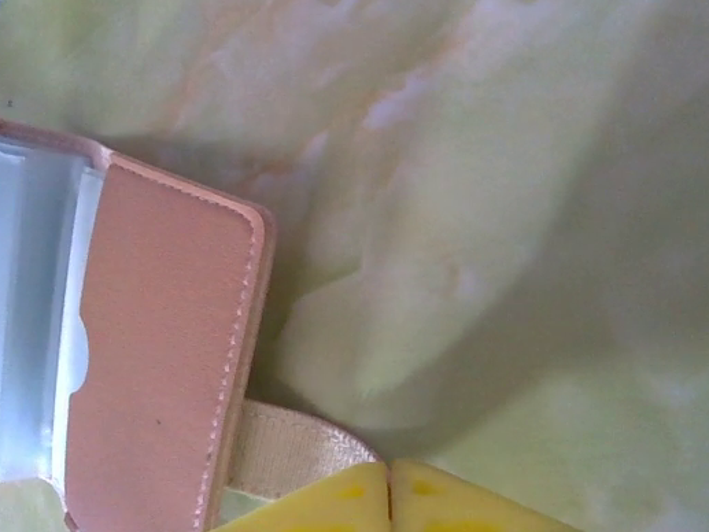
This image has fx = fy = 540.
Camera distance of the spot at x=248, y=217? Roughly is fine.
10 cm
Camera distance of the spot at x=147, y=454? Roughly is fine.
12 cm
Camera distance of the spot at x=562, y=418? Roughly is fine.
9 cm
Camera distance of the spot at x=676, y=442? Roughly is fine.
8 cm
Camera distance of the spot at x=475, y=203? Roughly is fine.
9 cm
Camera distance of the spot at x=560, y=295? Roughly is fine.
9 cm
